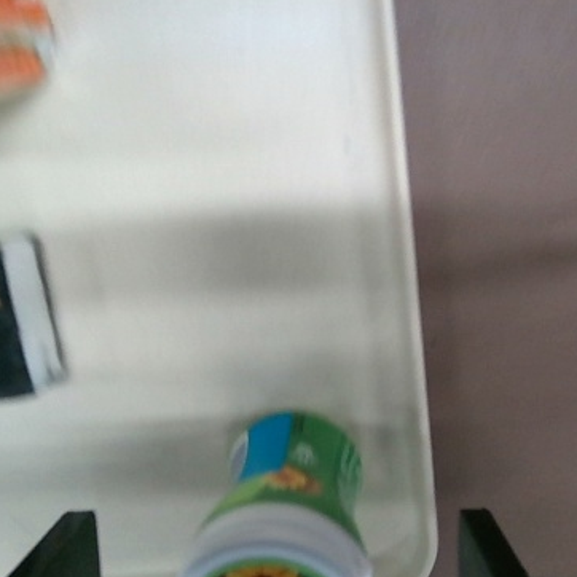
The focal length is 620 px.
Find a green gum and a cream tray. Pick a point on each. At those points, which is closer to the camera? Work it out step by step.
Green gum: pixel (278, 555), depth ≈ 15.2 cm
Cream tray: pixel (206, 115), depth ≈ 20.6 cm
Compare the depths: 15.2 < 20.6
Closer to the camera: green gum
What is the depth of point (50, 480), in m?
0.246
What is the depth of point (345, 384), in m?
0.230
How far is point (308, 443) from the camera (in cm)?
21.1
